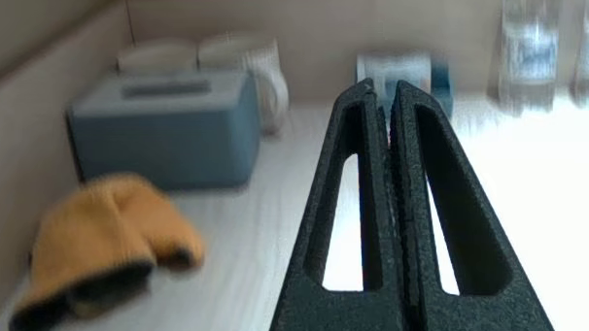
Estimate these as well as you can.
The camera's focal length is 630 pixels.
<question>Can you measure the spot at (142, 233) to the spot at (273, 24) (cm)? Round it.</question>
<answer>34cm.</answer>
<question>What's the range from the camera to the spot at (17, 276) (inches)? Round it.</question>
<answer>20in.</answer>
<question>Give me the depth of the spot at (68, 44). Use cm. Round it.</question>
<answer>61cm.</answer>
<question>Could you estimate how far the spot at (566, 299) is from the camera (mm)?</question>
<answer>437mm.</answer>
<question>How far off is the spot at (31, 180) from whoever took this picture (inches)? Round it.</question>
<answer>21in.</answer>
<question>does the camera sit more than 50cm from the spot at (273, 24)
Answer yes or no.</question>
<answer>Yes.</answer>
